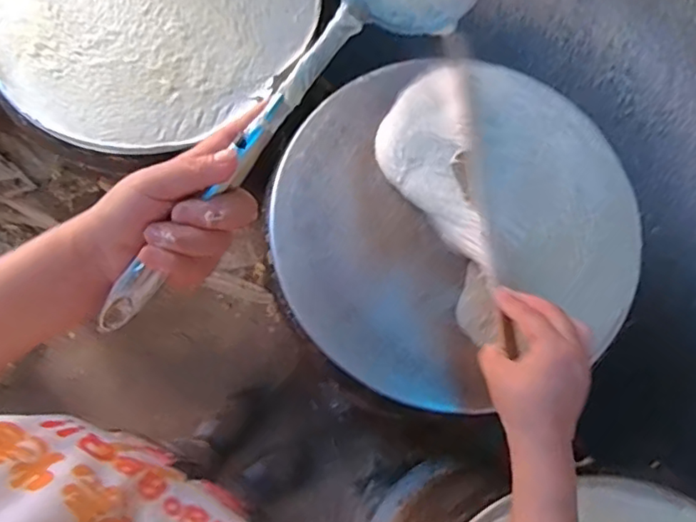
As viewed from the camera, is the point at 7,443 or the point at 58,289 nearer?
the point at 7,443

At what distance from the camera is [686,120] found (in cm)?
64.3

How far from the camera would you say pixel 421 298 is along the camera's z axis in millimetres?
540

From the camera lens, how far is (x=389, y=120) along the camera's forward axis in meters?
0.58

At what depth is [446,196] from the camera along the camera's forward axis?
1.785 ft

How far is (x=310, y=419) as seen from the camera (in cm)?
135.4

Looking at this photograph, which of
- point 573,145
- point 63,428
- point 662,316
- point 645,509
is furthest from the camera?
point 662,316

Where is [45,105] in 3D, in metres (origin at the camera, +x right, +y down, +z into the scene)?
(-0.324, -0.167, 0.597)

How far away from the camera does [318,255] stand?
0.55 m

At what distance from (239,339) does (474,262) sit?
0.98 metres

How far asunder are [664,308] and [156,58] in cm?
78.6

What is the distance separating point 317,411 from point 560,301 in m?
0.92

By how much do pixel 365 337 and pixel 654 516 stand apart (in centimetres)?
30.9

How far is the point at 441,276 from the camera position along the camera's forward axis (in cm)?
54.4

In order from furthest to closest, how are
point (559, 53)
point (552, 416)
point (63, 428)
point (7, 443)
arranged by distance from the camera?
1. point (559, 53)
2. point (552, 416)
3. point (63, 428)
4. point (7, 443)

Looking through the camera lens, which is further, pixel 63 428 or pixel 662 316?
pixel 662 316

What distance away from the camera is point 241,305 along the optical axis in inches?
56.64

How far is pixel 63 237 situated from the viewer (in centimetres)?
34.4

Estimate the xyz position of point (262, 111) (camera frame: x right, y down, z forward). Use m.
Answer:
(-0.054, -0.093, 0.348)

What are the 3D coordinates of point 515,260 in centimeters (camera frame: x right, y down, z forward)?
(16.5, 0.0, 55.0)

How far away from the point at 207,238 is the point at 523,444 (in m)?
0.28

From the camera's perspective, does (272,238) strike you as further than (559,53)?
No

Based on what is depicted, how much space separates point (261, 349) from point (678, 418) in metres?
0.89
